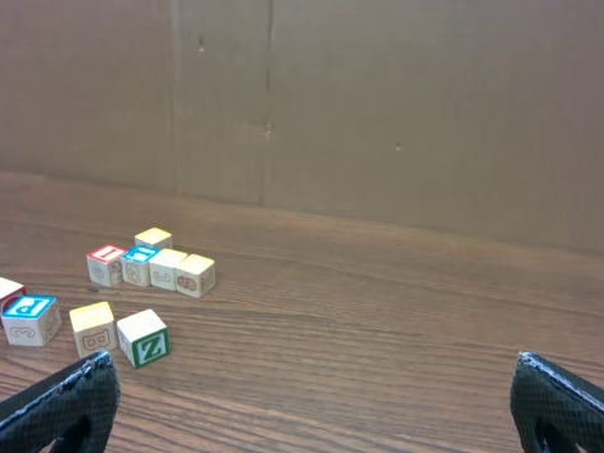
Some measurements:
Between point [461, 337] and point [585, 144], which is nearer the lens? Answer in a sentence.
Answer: Point [461, 337] is in front.
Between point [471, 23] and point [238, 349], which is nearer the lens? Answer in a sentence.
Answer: Point [238, 349] is in front.
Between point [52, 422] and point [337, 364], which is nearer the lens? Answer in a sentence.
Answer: Point [52, 422] is in front.
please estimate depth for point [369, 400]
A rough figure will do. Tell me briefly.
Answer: 13 inches.
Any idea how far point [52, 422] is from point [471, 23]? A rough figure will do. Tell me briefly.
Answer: Best guess: 22 inches.
